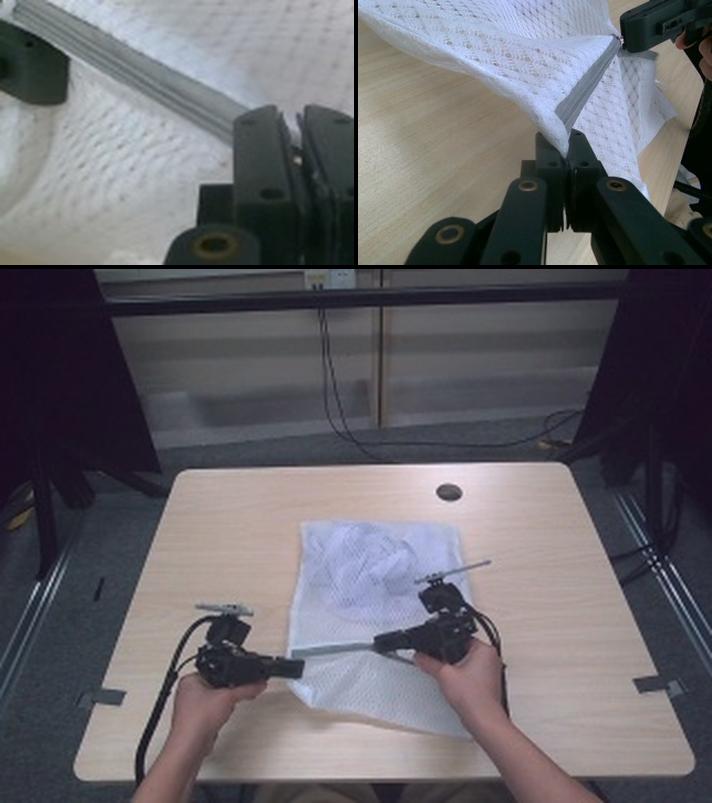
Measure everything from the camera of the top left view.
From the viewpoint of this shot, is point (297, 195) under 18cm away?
Yes
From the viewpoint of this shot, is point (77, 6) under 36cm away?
Yes
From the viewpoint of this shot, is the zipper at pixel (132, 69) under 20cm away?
Yes
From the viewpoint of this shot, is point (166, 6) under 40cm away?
Yes
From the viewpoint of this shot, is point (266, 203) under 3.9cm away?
No
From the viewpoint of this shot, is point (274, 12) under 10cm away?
No
